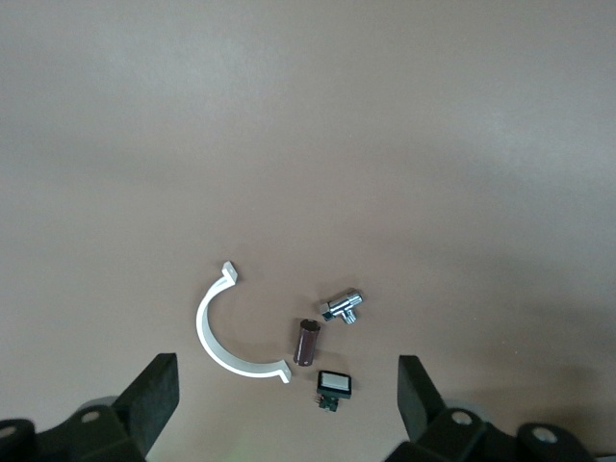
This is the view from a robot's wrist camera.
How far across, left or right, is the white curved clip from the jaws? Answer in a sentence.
Laterally, the white curved clip lies away from the gripper tips by 3.3 inches to the left.
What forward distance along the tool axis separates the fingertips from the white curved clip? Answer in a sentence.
To be level with the white curved clip, the gripper must still advance 14.8 inches.
